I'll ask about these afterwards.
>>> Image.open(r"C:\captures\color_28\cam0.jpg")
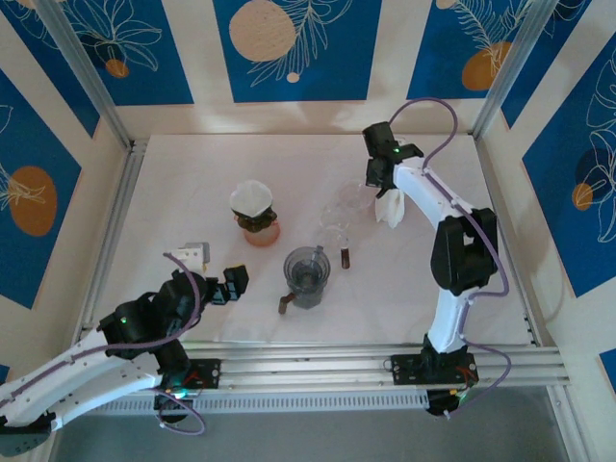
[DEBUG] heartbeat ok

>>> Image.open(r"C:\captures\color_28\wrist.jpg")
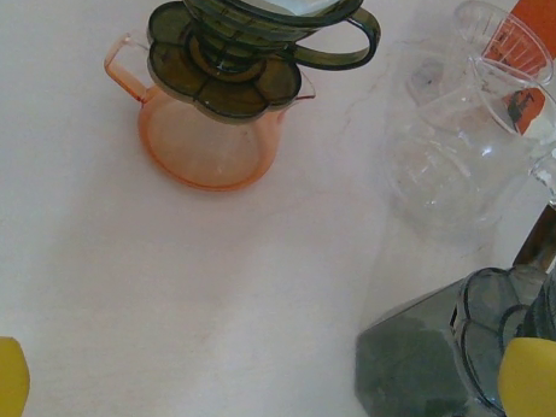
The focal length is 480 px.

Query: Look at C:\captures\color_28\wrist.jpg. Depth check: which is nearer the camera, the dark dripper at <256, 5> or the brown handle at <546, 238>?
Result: The dark dripper.
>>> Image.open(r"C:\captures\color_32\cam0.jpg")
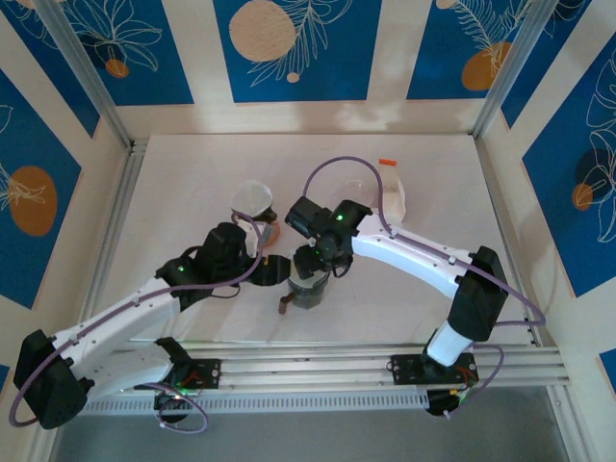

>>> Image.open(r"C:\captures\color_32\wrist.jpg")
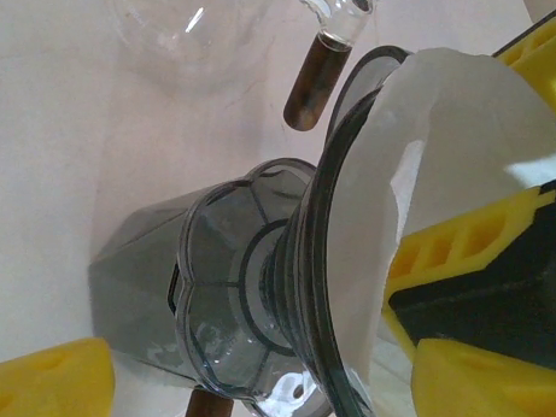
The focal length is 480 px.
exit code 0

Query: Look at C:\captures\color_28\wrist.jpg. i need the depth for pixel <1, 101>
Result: 310 mm.
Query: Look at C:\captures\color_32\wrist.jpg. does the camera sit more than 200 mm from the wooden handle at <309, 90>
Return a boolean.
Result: True
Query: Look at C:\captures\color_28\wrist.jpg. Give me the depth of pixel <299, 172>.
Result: 376 mm.
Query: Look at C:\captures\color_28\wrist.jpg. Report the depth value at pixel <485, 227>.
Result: 422 mm.
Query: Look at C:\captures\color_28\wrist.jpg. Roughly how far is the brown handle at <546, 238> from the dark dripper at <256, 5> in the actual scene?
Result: 266 mm.
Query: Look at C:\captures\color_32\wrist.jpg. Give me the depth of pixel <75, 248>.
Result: 230 mm.
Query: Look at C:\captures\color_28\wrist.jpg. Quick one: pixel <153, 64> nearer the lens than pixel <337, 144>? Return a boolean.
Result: True
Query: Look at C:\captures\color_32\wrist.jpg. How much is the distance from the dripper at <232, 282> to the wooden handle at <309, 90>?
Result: 137 mm.
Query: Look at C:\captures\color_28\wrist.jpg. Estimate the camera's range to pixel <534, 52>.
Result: 456 mm.
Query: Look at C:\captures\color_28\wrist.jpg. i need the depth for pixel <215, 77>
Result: 264 mm.
